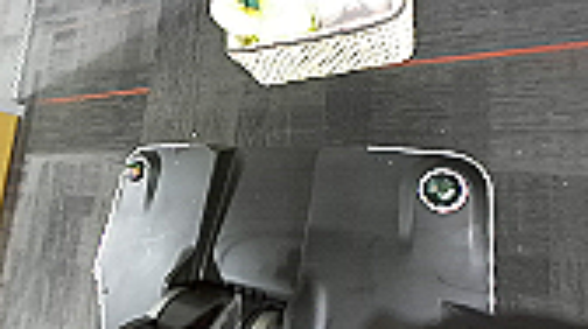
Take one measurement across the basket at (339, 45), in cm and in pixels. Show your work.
Physical size: about 37.1 cm
Edge pixels: (247, 68), (410, 29)
Size in pixels = sqrt((410 - 247)^2 + (68 - 29)^2) = 168 px
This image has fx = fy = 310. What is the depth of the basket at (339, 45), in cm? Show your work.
Distance = focal length * physical size / size in pixels = 310 * 37.1 / 168 = 68.5 cm
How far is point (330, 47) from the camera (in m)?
0.644
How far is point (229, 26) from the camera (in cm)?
64.6
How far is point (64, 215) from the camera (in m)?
1.118
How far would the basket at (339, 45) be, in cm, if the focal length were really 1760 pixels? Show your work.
Distance = focal length * physical size / size in pixels = 1760 * 37.1 / 168 = 388.7 cm
